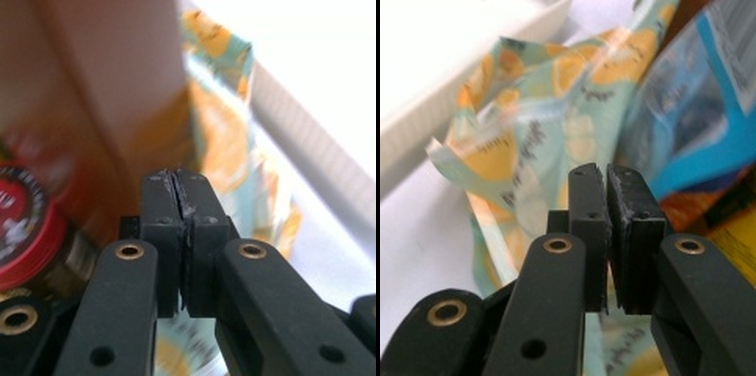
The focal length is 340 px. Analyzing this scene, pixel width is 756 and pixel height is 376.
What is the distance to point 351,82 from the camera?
0.910 feet

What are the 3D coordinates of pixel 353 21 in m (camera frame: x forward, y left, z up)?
(0.316, -0.145, 0.148)

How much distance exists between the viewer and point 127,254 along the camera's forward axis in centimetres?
7.2

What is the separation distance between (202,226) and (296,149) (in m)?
0.190

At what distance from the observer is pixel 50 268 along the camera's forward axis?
16.0cm

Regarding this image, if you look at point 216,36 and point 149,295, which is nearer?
point 149,295

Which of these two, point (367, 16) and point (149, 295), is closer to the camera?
point (149, 295)

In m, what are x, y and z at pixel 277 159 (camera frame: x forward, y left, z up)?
(0.248, -0.063, 0.020)

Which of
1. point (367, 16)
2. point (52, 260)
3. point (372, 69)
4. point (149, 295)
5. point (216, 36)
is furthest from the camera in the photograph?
point (367, 16)

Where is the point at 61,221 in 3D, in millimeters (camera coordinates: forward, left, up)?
(160, 61, -16)

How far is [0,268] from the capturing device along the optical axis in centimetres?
14.0

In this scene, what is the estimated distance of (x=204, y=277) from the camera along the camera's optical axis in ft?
0.263

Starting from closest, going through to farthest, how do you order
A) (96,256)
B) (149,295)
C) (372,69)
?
(149,295)
(96,256)
(372,69)

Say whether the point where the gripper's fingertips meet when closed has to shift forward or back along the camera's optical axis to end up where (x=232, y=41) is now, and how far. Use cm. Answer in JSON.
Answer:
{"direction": "forward", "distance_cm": 10.5}

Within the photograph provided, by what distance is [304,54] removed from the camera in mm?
299

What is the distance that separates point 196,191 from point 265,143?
176mm

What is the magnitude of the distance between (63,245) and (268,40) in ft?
0.844

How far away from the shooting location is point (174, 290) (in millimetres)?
80

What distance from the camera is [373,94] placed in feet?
0.881

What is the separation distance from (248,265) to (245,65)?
0.576 feet

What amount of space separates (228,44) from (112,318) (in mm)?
204

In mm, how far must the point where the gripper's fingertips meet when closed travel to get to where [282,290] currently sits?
55

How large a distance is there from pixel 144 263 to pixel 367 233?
0.613 ft

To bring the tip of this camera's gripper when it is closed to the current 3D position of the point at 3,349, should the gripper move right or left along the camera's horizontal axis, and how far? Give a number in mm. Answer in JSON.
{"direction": "left", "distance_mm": 24}

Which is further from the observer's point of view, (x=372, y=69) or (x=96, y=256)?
(x=372, y=69)

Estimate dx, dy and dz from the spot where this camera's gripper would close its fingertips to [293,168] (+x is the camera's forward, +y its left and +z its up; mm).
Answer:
(131, -75, 20)

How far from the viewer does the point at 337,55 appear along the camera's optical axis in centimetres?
29.4
